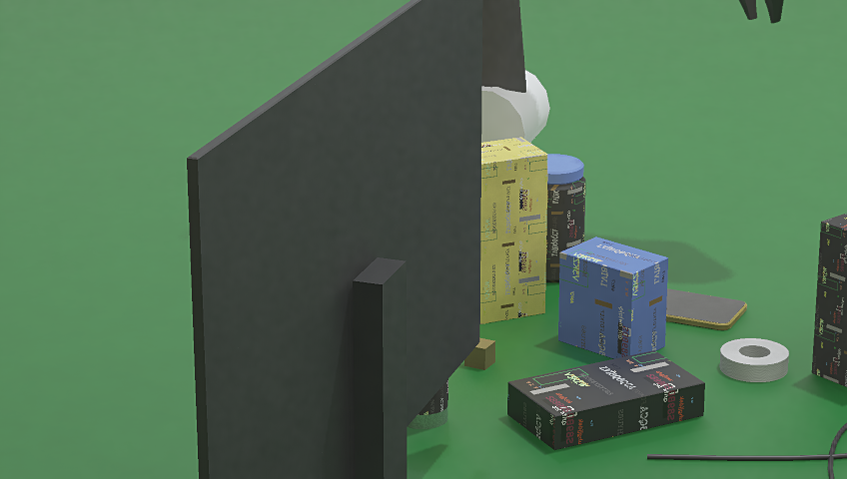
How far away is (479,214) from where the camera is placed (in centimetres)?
218.0

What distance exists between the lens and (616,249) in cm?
244.7

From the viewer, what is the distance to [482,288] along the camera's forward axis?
2.50m

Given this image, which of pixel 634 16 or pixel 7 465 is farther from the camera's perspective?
pixel 634 16

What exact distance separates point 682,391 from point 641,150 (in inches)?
32.97

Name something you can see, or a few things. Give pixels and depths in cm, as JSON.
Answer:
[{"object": "box", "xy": [605, 399], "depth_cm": 225.0}]

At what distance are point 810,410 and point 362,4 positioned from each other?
162.3 centimetres

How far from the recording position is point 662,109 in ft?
10.63

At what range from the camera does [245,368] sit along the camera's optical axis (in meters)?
1.69

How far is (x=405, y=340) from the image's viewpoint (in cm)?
193.5

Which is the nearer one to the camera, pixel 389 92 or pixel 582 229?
pixel 389 92

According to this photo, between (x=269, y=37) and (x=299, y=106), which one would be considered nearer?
(x=299, y=106)

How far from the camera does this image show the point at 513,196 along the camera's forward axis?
248.4 cm

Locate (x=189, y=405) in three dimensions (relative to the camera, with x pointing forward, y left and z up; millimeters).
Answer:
(2325, 230, -163)

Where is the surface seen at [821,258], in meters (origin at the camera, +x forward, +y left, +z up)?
(2.350, -0.395, -0.019)

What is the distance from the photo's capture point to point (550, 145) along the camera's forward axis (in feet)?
10.14

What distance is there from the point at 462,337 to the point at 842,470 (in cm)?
37.2

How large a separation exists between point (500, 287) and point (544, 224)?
0.08m
